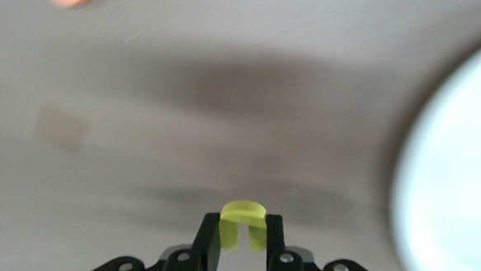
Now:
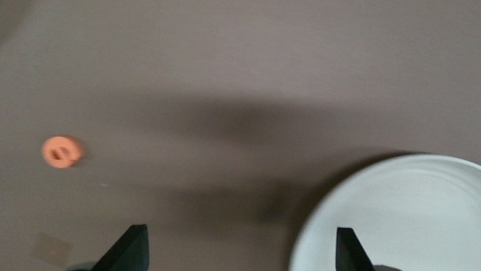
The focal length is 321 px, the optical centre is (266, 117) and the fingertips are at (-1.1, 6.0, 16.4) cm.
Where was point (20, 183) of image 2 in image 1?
[10, 29]
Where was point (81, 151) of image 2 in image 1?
out of view
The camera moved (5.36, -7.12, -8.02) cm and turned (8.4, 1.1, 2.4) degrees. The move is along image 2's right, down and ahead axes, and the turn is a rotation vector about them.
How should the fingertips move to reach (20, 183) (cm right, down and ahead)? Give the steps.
Same point in image 1: (10, 29)
Lens distortion: small
With the camera's turn undone = (10, 29) rotated by (-8.4, -1.1, -2.4) degrees = (4, 88)
Shift in y = 88 - 183 = -95 px
Pixels from centre = 88 - 117 = -29 px
Depth = (focal length * move down - pixels from centre * move ahead) / shift = (321 * (-7.12) - (-29) * (-8.02)) / (-95) = (-2285.52 - 232.58) / (-95) = -2518.1 / (-95) = 26.5 cm
Right of the camera ≈ -20.6 cm
Down from the camera ≈ 5.5 cm
From the fingertips = (right, down, depth) - fingertips = (-20.6, 5.5, 26.5) - (-1.1, 6.0, 16.4) = (-19.5, -0.5, 10.1) cm
Between the fingers? no
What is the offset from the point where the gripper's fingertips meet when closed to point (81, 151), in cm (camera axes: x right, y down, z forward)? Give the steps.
Same point in image 1: out of view, so can't triangulate
Depth ≈ 25.7 cm
Right of the camera ≈ -15.0 cm
Down from the camera ≈ 2.7 cm
From the fingertips = (right, down, depth) - fingertips = (-15.0, 2.7, 25.7) - (-1.1, 6.0, 16.4) = (-13.9, -3.3, 9.3) cm
Between the fingers? no
